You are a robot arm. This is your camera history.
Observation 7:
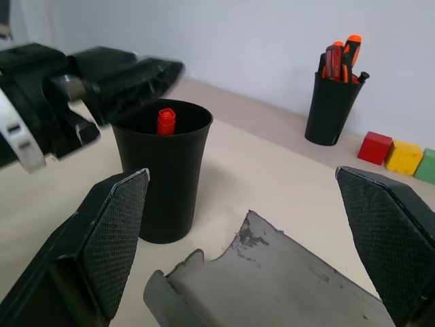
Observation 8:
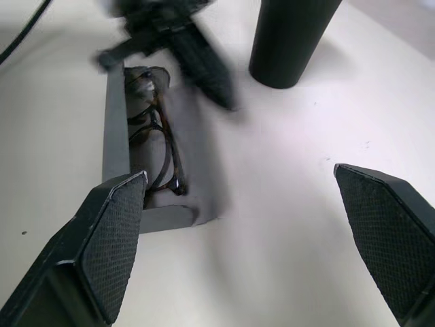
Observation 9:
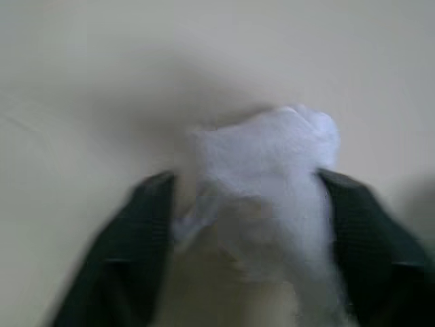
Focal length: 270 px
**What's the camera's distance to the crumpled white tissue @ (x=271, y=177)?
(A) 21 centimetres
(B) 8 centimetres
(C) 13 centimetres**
(B)

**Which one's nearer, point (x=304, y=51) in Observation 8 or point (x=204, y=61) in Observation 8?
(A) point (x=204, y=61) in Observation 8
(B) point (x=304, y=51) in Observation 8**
(A)

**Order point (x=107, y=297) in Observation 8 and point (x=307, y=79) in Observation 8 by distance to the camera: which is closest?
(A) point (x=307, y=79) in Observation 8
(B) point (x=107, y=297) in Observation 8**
(B)

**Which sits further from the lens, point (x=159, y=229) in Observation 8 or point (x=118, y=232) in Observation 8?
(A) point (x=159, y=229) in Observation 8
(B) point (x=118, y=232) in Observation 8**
(A)

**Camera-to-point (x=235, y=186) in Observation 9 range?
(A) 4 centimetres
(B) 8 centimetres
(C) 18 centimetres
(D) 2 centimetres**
(B)

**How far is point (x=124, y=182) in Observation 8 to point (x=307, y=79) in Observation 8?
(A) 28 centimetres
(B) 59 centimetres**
(A)

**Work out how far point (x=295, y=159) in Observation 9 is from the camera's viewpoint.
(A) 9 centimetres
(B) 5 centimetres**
(A)

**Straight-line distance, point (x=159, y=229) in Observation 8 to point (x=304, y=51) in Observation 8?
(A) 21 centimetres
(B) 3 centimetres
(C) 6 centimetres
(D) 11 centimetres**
(A)

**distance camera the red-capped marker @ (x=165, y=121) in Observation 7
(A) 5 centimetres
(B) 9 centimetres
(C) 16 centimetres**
(C)

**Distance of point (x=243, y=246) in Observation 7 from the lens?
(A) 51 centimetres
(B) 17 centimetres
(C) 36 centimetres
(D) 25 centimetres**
(D)

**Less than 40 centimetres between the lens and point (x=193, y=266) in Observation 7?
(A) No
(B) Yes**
(B)

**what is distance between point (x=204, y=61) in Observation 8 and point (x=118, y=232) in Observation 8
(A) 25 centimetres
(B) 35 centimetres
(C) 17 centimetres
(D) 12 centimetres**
(C)

